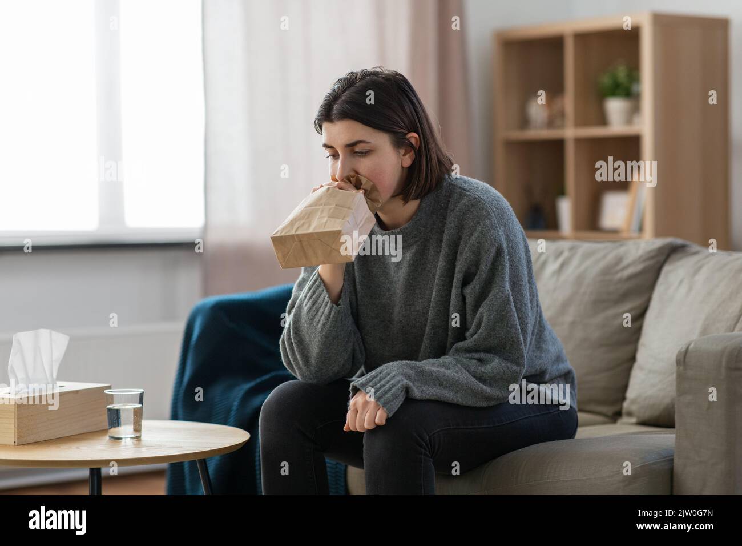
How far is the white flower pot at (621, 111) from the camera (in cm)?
339.1
